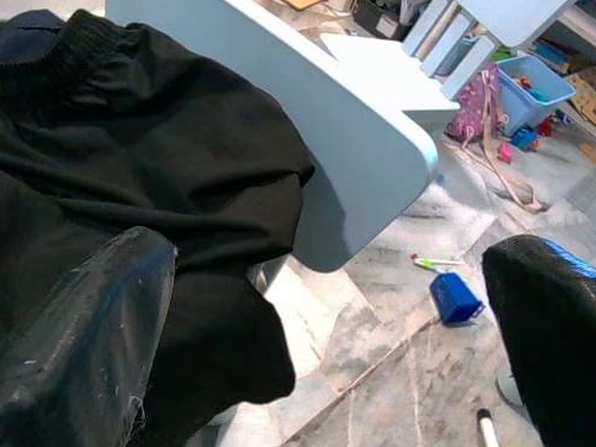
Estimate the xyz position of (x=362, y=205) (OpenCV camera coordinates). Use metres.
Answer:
(0.061, -0.018, 0.453)

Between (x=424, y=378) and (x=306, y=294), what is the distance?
0.322 m

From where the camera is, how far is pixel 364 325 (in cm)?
109.2

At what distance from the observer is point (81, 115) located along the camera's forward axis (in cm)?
37.8

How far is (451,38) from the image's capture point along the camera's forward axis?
3.994 feet

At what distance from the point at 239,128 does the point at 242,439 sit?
678 millimetres

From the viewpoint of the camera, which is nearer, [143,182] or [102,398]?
[102,398]

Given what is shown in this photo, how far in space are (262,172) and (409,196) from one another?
0.475 feet

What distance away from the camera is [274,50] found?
0.429 meters

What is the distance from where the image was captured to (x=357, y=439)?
3.071ft

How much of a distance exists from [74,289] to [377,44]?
1.343 metres

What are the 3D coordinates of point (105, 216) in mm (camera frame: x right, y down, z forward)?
(-132, -4, 324)

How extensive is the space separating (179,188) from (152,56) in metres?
0.118

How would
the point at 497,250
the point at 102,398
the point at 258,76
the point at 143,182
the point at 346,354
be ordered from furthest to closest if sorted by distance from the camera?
1. the point at 346,354
2. the point at 258,76
3. the point at 143,182
4. the point at 497,250
5. the point at 102,398

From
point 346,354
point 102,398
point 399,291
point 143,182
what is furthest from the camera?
point 399,291

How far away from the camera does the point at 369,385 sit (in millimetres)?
1009

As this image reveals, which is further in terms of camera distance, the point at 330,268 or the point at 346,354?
the point at 346,354

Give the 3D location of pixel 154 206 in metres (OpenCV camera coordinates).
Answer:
(-0.110, -0.013, 0.362)

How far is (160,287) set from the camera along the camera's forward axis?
0.306ft

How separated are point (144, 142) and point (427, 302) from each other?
0.965m

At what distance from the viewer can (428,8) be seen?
127.0cm

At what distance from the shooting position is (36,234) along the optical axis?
0.947 feet

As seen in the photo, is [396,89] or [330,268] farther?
[396,89]
